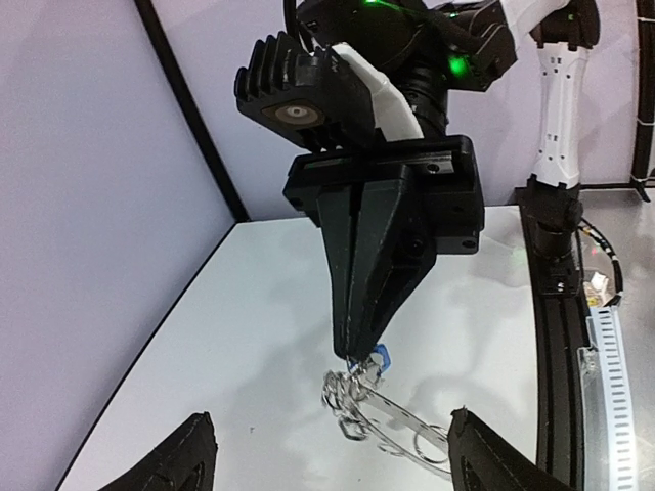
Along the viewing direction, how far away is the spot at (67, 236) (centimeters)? 52.5 centimetres.
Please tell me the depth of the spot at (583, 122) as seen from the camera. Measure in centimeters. 51.4 centimetres.
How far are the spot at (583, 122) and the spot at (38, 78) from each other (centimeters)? 102.2 centimetres.
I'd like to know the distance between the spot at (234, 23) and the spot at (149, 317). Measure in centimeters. 66.4 centimetres.
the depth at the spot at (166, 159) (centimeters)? 74.9 centimetres.
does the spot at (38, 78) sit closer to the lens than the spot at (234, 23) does Yes.
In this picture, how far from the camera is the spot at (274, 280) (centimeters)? 68.9 centimetres.
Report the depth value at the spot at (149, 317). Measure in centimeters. 70.1 centimetres.
